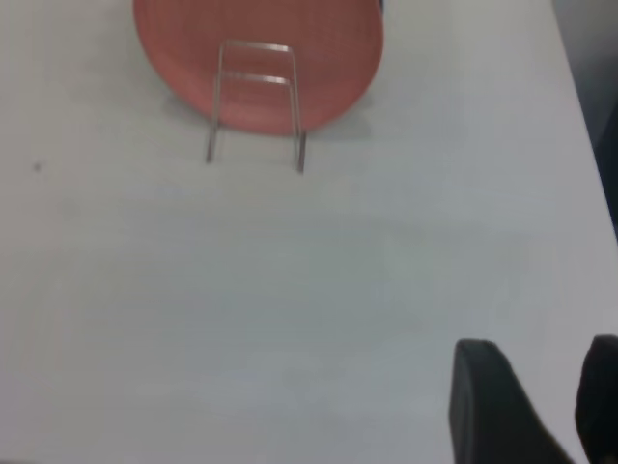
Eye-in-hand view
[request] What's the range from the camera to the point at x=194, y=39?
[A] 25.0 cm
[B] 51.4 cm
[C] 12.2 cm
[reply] B
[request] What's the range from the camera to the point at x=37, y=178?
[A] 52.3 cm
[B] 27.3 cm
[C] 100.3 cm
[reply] A
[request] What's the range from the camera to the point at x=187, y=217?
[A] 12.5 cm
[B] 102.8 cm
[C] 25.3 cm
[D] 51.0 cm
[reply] D
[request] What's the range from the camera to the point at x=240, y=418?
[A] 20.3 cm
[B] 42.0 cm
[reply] B
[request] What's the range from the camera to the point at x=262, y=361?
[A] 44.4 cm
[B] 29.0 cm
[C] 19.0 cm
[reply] A
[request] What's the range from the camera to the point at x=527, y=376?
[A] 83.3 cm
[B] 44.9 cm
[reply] B
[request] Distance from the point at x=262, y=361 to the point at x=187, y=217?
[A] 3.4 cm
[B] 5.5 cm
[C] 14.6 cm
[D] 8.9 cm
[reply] C
